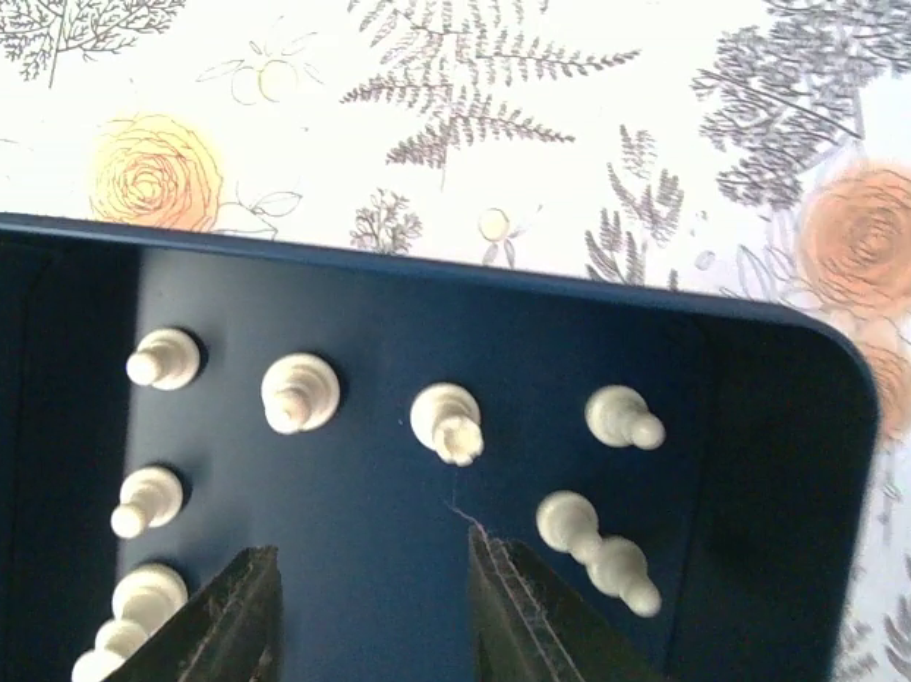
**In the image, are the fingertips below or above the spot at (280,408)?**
Below.

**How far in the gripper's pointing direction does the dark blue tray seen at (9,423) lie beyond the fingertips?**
2.5 inches.

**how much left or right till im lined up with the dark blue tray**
3.9 inches to the left.

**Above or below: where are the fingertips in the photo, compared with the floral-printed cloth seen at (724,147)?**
Below.

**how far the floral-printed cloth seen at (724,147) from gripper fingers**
5.7 inches.

